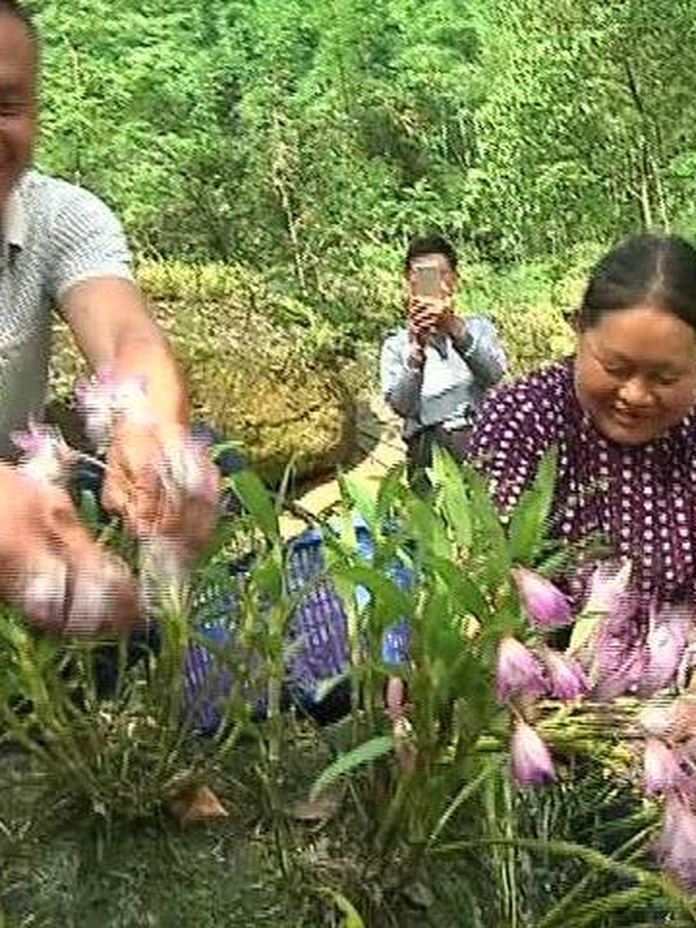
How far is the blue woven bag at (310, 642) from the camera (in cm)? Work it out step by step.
Edge pixels: (189, 646), (408, 644)
True size ≈ 17.9 cm
Apparent size = √((408 - 189)² + (646 - 644)²) = 219 px
Focal length ≈ 1720 px
Distance from the camera = focal length × true size / apparent size = 1720 × 17.9 / 219 = 140.6 cm
